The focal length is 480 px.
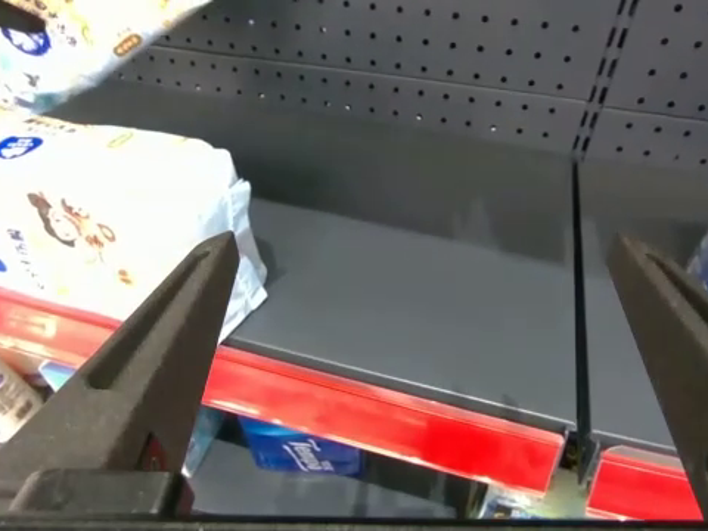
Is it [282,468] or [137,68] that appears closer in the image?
[137,68]

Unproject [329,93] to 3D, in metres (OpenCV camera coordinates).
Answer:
(-0.024, -0.177, 0.499)

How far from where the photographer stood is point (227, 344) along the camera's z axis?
1.031ft

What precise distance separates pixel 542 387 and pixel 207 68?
17.93 inches

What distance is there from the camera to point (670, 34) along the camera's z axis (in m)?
0.380

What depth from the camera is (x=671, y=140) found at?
16.83 inches

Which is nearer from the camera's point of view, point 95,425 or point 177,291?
point 95,425

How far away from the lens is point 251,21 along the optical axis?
0.476 meters

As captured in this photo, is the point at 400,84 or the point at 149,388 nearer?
the point at 149,388

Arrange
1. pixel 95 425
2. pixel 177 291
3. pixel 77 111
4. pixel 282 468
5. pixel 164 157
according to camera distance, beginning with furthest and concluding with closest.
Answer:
pixel 282 468 > pixel 77 111 > pixel 164 157 > pixel 177 291 > pixel 95 425

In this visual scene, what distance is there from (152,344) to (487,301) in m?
0.277

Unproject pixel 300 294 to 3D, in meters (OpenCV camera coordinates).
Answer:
(-0.037, 0.020, 0.340)

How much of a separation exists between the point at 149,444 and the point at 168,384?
11 mm

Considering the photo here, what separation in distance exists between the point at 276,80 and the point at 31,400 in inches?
22.99

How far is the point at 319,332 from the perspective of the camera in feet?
1.038

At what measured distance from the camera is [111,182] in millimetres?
252

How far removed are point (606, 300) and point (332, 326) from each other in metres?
0.195

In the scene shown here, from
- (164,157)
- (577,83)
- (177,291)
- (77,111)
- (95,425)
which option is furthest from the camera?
(77,111)

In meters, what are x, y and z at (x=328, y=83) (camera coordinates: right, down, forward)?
(-0.025, -0.186, 0.493)

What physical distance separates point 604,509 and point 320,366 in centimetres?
18.5

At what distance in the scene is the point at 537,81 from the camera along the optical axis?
0.434 meters

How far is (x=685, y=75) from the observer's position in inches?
15.63

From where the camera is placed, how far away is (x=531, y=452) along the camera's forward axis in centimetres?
27.5
